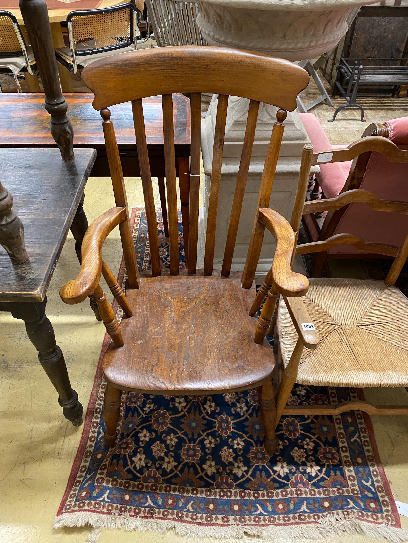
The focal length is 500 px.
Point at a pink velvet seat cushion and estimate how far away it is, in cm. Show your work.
Position in the image: (328, 170)
Edge pixels: (308, 113), (338, 193)
Span in pixels = sqrt((338 - 308)**2 + (193 - 113)**2) = 85 px
True span ~ 36.9 cm
Depth = focal length * true span / span in pixels = 500 * 36.9 / 85 = 217.1 cm
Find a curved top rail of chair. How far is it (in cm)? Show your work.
Position in the image: (194, 75)
Edge pixels: (81, 73), (308, 76)
Span in pixels = sqrt((308 - 81)**2 + (76 - 73)**2) = 227 px
True span ~ 55.7 cm
Depth = focal length * true span / span in pixels = 500 * 55.7 / 227 = 122.7 cm
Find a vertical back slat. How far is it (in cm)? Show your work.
Position in the image: (195, 182)
Edge pixels: (193, 273), (196, 92)
Span in pixels = sqrt((196 - 193)**2 + (273 - 92)**2) = 181 px
True span ~ 50.9 cm
Depth = focal length * true span / span in pixels = 500 * 50.9 / 181 = 140.6 cm
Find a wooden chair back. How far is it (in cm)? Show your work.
Position in the image: (195, 81)
Edge pixels: (188, 47), (204, 274)
Span in pixels = sqrt((204 - 188)**2 + (274 - 47)**2) = 228 px
True span ~ 56.9 cm
Depth = focal length * true span / span in pixels = 500 * 56.9 / 228 = 124.8 cm
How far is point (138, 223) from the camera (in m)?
2.448
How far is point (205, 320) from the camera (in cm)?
144.7
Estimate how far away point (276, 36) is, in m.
1.426
